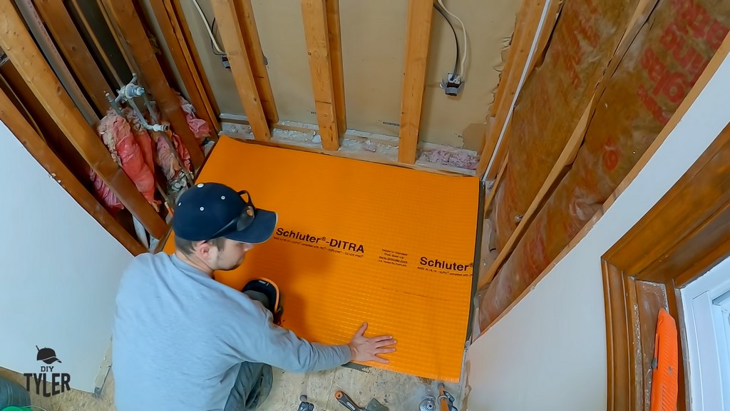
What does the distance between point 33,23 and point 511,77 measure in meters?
1.56

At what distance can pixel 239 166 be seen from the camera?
226cm

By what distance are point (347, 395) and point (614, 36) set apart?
4.51 ft

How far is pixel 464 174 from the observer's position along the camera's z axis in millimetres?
2273

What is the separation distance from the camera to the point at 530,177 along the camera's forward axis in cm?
145

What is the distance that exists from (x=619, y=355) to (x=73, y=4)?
183cm

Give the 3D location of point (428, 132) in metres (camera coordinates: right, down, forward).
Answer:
(0.30, -0.34, 2.27)

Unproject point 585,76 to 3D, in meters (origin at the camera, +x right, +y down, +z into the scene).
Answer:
(0.50, -0.29, 1.09)

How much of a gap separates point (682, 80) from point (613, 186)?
247 mm

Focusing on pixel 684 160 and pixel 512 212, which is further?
pixel 512 212

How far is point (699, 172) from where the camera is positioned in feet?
1.97

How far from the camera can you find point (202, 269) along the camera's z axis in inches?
48.5

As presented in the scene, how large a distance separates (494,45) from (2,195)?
163cm

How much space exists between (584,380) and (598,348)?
0.27 feet

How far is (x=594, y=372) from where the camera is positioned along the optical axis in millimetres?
808

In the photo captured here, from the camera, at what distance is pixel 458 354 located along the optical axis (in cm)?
179

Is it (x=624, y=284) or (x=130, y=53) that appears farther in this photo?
(x=130, y=53)

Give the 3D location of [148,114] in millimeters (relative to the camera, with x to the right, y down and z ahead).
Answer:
(-869, -365, 1933)

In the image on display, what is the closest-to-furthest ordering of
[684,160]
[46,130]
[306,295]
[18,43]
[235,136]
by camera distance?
[684,160] → [18,43] → [46,130] → [306,295] → [235,136]

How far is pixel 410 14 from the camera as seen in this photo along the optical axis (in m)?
1.63

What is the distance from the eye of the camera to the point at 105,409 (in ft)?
5.65

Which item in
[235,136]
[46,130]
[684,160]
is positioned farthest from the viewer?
[235,136]

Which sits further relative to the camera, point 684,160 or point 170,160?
point 170,160
